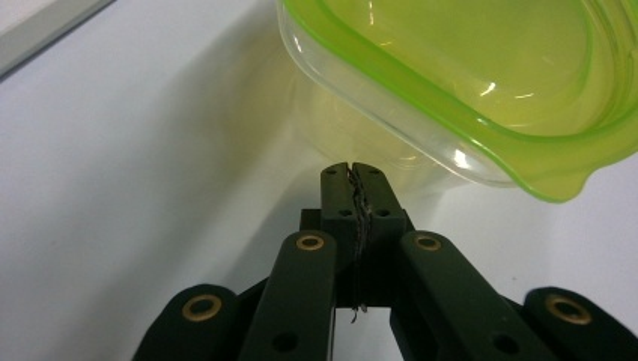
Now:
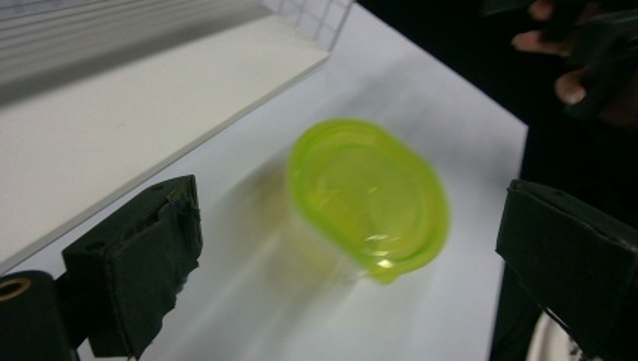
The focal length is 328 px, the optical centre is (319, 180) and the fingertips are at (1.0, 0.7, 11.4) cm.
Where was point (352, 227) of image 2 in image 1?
[449, 67]
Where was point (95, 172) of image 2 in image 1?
out of view
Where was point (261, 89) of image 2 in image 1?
out of view
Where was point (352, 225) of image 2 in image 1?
[448, 64]
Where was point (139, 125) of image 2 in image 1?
out of view
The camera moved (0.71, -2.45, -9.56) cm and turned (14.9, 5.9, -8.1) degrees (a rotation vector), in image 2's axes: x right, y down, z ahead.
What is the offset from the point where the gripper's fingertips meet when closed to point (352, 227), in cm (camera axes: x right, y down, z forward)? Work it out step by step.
In image 1: (449, 67)
Lens distortion: small
With the camera's turn undone = (449, 67) rotated by (-14.9, -5.9, 8.1) degrees = (414, 174)
Disparity in x = 414 - 352 = 62 px
Pixels from centre = 414 - 319 = 95 px
Depth = (focal length · move right - pixels from centre · move ahead) / disparity = (328 · 0.71 - 95 · (-9.56)) / 62 = (232.88 - (-908.2)) / 62 = 1141.08 / 62 = 18.4 cm
Right of the camera = (x - centre x) · depth / focal length = (352 - 319) · 18.4 / 328 = 1.9 cm
Down from the camera = (y - centre y) · depth / focal length = (227 - 180) · 18.4 / 328 = 2.6 cm
Offset = (right, down, depth) - fingertips = (1.9, 2.6, 18.4) - (1.0, 0.7, 11.4) = (0.9, 1.9, 7.0) cm
Between the fingers? no
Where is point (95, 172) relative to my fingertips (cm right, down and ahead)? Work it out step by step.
In image 1: out of view, so can't triangulate
Estimated depth ≈ 18.5 cm
Right of the camera ≈ -12.8 cm
Down from the camera ≈ -0.5 cm
Offset = (right, down, depth) - fingertips = (-12.8, -0.5, 18.5) - (1.0, 0.7, 11.4) = (-13.8, -1.2, 7.1) cm
Between the fingers? no
